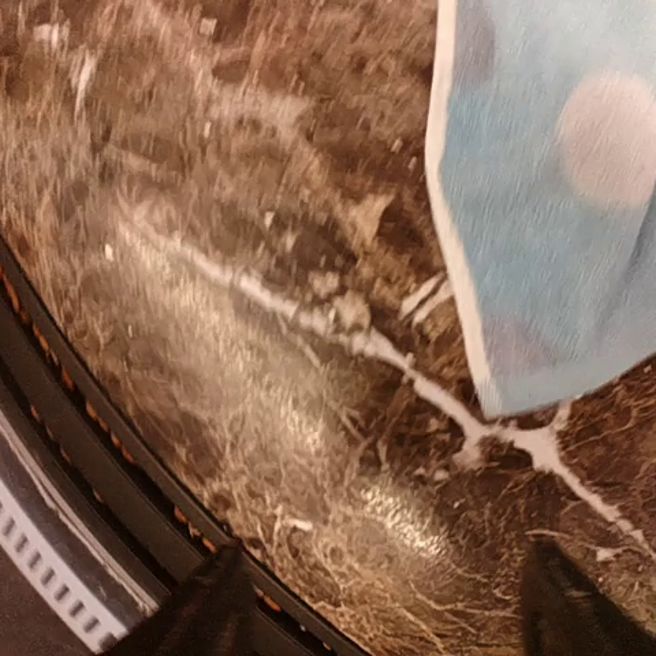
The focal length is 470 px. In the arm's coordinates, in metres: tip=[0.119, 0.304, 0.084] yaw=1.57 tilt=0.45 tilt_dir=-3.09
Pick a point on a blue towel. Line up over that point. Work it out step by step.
Blue towel: pixel (608, 135)
Spot straight below the gripper: (391, 475)
Error right in the picture ≈ 0.084 m
Error up in the picture ≈ 0.126 m
Picture right, in the arm's axes = (cos(yaw), sin(yaw)) = (cos(1.57), sin(1.57)) = (0.001, 1.000)
Picture up, in the arm's axes = (-sin(yaw), cos(yaw)) = (-1.000, 0.001)
Move = error right × picture right + error up × picture up = 0.084 × (0.001, 1.000) + 0.126 × (-1.000, 0.001) = (-0.126, 0.084) m
Target = tip + move = (0.119, 0.304) + (-0.126, 0.084) = (-0.007, 0.388) m
Distance to move = √((-0.126)² + 0.084²) = 0.151 m
Lined up before the move (within 0.02 m)? 0.151 ≥ 0.02, so no
